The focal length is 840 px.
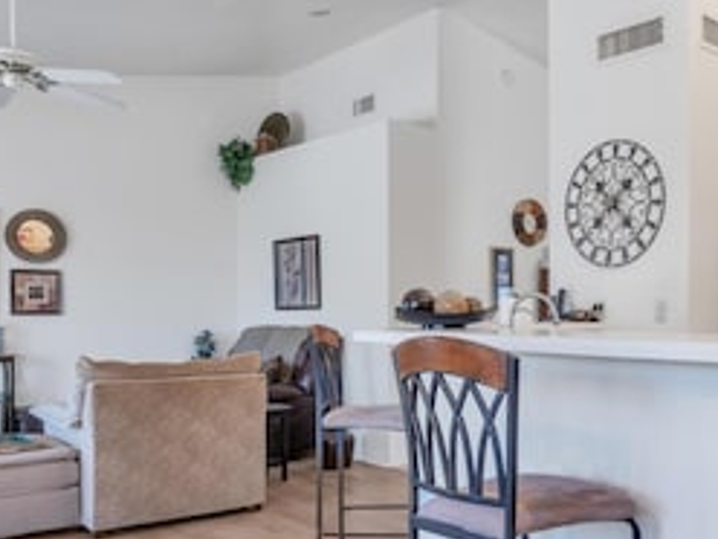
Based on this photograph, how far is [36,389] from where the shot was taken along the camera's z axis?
7.66 m

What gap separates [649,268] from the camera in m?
4.01

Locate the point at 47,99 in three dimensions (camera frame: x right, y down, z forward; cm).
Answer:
(-247, -140, 779)

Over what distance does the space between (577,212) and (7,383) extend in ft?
16.7

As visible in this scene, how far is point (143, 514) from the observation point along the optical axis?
15.7 feet

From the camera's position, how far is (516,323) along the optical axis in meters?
2.56

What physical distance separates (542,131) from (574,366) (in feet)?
16.2

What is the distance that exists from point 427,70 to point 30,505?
12.7 ft

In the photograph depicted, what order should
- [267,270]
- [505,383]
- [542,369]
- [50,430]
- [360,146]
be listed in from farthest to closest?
[267,270] → [360,146] → [50,430] → [542,369] → [505,383]

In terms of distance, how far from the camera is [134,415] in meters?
4.74

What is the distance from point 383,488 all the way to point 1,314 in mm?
3831

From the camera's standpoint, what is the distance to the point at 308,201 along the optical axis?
724 cm

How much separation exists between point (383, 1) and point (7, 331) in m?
4.13

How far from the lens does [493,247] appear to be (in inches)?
257

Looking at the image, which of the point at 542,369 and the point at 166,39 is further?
the point at 166,39

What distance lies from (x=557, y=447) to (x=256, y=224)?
6.05 meters

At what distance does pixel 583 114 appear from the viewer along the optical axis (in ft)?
14.3

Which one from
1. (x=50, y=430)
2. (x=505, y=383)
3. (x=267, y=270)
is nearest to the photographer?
(x=505, y=383)

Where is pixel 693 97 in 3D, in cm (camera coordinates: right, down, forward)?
(161, -83, 382)

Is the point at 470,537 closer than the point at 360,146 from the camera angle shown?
Yes

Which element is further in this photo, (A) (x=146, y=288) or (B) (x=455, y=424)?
(A) (x=146, y=288)

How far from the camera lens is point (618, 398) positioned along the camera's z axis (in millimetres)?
2029

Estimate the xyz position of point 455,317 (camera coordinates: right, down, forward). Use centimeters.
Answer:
(32, 15, 268)
